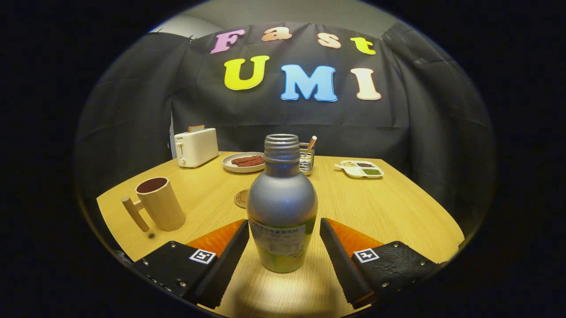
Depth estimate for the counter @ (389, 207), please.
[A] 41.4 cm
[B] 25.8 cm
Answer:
[B]
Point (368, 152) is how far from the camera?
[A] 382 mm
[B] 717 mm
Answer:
[B]
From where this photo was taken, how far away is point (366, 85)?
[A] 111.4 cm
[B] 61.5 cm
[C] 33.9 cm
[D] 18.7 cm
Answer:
[B]
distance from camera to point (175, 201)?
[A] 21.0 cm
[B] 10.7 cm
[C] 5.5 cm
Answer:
[A]
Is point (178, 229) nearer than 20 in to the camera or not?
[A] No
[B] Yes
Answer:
[B]
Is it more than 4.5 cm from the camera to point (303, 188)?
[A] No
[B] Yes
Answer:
[B]
